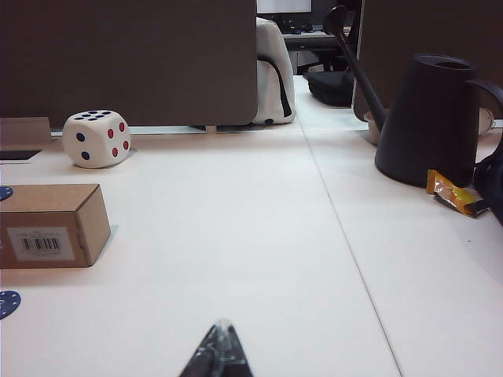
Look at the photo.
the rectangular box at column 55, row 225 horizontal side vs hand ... left
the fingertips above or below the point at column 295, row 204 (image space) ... below
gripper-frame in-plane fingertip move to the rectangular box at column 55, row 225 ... left: 0.194 m, then down: 0.136 m
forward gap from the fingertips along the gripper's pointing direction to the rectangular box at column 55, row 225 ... 0.216 m
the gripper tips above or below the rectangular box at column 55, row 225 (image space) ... below
